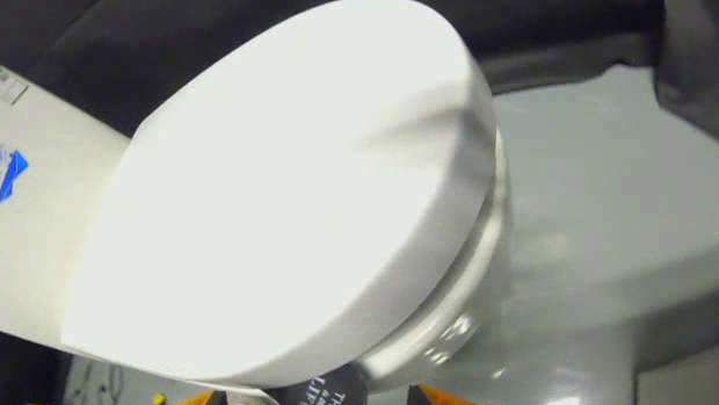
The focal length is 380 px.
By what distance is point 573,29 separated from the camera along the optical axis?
0.459 meters

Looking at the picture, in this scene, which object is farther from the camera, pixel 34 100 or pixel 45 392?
pixel 45 392

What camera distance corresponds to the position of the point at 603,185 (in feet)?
1.155

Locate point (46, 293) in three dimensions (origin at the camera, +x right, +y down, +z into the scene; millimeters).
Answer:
(-350, 109, 310)

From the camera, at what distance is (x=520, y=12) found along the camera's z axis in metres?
0.484

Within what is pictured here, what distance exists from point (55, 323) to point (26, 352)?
3.144 ft

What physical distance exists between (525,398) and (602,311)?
0.118 meters

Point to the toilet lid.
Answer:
(283,188)

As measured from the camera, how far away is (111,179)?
0.419 m

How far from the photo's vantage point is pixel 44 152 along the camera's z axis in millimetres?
336

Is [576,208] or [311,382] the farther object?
[576,208]

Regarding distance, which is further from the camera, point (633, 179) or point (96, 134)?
point (96, 134)

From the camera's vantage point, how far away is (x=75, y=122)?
380 mm

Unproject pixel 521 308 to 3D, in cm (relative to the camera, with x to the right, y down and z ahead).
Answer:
(16.1, 11.3, 33.5)

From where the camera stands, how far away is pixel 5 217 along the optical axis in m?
0.281

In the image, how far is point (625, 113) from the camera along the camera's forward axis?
0.372m

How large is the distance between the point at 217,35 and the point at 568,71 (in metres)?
0.546

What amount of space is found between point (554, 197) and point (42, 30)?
0.907 meters
